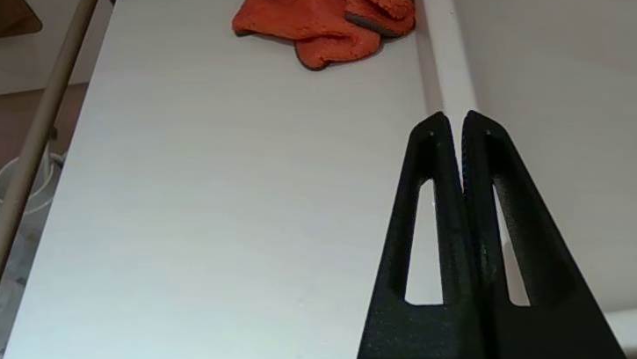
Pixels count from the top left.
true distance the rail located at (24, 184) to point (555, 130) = 333 mm.
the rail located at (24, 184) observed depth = 383 mm.
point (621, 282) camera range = 277 mm.
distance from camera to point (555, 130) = 337 mm.
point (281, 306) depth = 273 mm.
